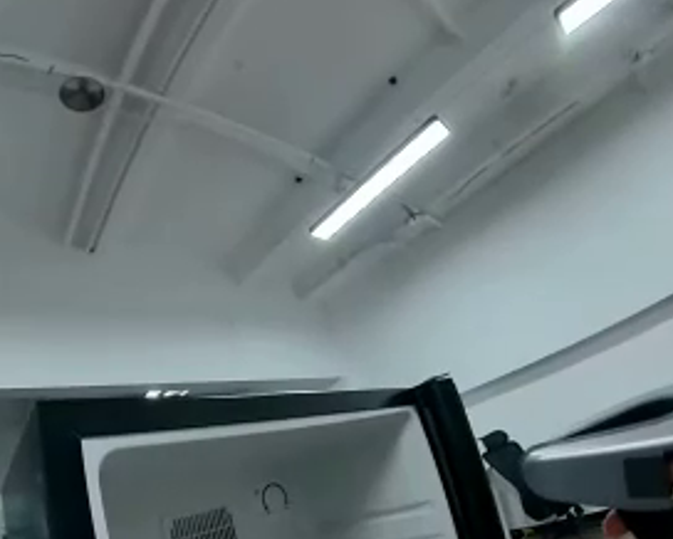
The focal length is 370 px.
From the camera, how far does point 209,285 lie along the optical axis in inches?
134.91

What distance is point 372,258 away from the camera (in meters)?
4.010

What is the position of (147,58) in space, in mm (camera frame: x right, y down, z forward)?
(-986, -1280, 1943)

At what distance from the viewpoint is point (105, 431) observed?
15.0 cm

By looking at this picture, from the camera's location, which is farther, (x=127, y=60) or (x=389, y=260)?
(x=389, y=260)

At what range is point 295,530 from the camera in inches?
16.56

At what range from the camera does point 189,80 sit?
6.657ft

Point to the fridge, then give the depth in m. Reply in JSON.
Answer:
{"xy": [280, 490], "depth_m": 0.442}

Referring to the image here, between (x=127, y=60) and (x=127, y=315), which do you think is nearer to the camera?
(x=127, y=60)

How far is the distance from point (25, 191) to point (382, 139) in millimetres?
2659

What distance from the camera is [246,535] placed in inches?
14.31

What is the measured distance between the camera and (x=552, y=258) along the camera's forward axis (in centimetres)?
323.0

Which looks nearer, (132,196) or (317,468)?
(317,468)

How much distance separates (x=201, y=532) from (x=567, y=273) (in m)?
3.519

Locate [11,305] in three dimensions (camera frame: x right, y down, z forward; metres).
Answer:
(-2.197, 0.116, 1.957)

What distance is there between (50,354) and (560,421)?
13.365 feet

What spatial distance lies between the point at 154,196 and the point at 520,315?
3173 millimetres

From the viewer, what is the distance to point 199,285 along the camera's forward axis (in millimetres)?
3330
